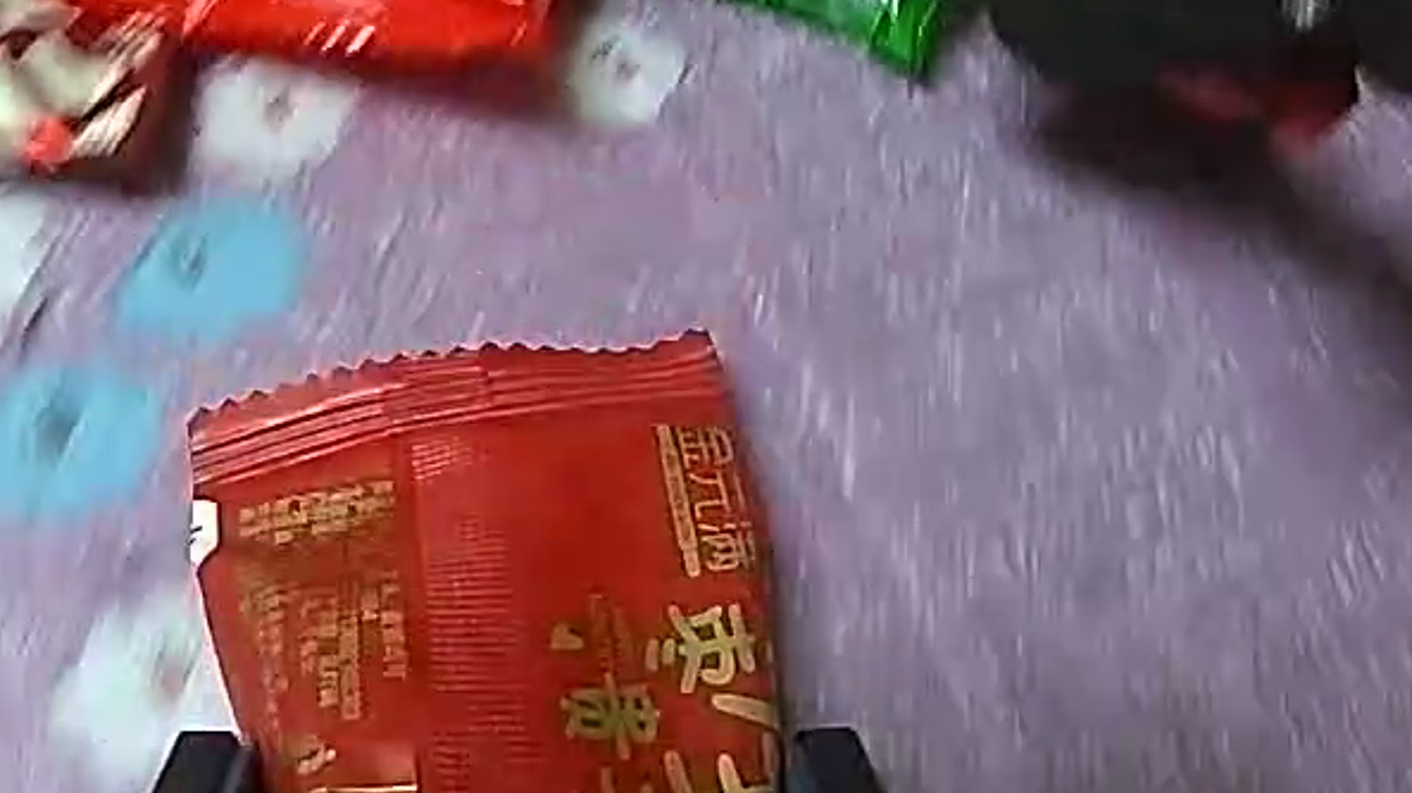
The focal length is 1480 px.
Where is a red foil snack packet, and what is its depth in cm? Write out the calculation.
Position in the image: (484, 584)
Edge pixels: (245, 735), (778, 685)
Apparent span = sqrt((778 - 245)**2 + (735 - 685)**2) = 535 px
Actual span ~ 4.6 cm
Depth = focal length * actual span / apparent span = 1480 * 4.6 / 535 = 12.7 cm
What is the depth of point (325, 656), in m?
0.121
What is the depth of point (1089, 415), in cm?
14.9
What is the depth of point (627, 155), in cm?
16.3
